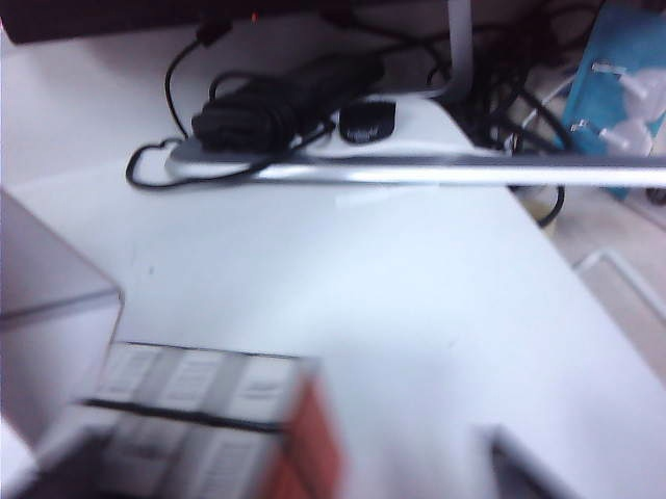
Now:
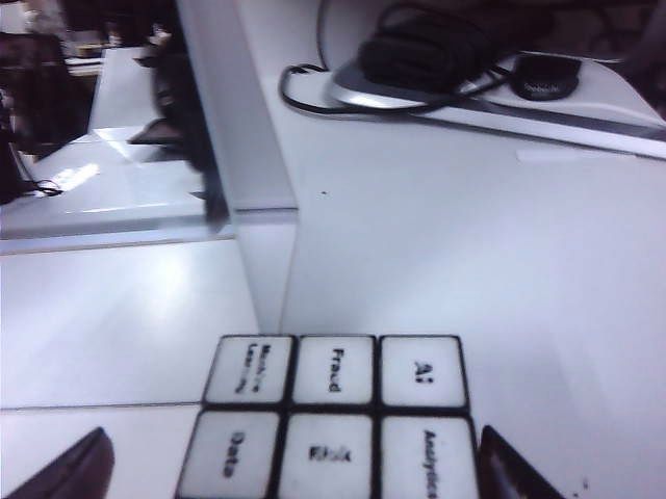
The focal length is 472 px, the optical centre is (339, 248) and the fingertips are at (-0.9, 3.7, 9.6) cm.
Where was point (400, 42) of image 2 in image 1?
[224, 112]
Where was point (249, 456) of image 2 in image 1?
out of view
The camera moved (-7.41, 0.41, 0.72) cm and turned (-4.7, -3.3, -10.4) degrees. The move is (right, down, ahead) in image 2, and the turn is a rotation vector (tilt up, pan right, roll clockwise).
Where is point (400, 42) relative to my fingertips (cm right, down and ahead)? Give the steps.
Match in image 1: (224, 112)
Lens distortion: small
Without the rotation = (224, 112) rotated by (4.7, 3.3, 10.4) degrees = (280, 54)
Disparity in x = 280 - 400 = -120 px
Pixels from centre = 280 - 339 = -59 px
Depth = (focal length · move right - pixels from centre · move ahead) / disparity = (472 · (-7.41) - (-59) · 0.72) / (-120) = (-3497.52 - (-42.48)) / (-120) = -3455.04 / (-120) = 28.8 cm
Right of the camera = (x - centre x) · depth / focal length = (400 - 339) · 28.8 / 472 = 3.7 cm
Down from the camera = (y - centre y) · depth / focal length = (42 - 248) · 28.8 / 472 = -12.6 cm
Offset = (right, down, depth) - fingertips = (3.7, -12.6, 28.8) - (-0.9, 3.7, 9.6) = (4.6, -16.3, 19.2) cm
Would the fingertips close on that exact spot? no
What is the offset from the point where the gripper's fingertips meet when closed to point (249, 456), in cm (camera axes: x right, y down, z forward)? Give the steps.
Match in image 1: out of view, so can't triangulate
Depth by eye ≈ 9.0 cm
Right of the camera = (x - centre x) · depth / focal length = (249 - 339) · 9.0 / 472 = -1.7 cm
Down from the camera = (y - centre y) · depth / focal length = (456 - 248) · 9.0 / 472 = 4.0 cm
Offset = (right, down, depth) - fingertips = (-1.7, 4.0, 9.0) - (-0.9, 3.7, 9.6) = (-0.8, 0.3, -0.6) cm
Would the fingertips close on that exact spot? yes
